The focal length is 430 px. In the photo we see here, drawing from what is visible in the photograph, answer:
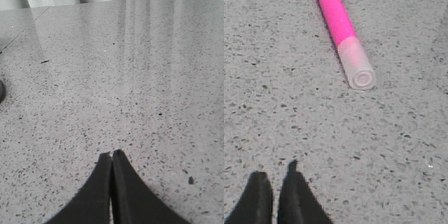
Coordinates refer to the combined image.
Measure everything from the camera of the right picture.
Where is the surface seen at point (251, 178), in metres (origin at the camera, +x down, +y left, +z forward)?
(0.017, 0.021, 0.106)

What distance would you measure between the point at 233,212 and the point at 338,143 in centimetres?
12.0

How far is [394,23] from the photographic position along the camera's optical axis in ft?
1.063

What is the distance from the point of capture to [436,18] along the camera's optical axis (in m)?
0.342

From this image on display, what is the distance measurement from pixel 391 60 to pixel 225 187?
0.147 metres

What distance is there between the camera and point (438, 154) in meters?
0.215

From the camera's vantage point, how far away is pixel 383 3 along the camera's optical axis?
35.0 centimetres

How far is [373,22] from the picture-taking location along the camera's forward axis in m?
0.320

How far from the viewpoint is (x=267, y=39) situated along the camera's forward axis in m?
0.271

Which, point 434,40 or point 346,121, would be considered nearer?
point 346,121

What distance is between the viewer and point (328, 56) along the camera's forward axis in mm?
269

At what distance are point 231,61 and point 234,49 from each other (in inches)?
0.54

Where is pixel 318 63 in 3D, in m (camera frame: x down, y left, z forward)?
(-0.030, 0.010, 0.260)

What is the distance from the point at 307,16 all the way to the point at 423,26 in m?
0.088

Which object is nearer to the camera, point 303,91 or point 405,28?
point 303,91

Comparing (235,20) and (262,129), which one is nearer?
(262,129)

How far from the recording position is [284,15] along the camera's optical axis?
302 millimetres
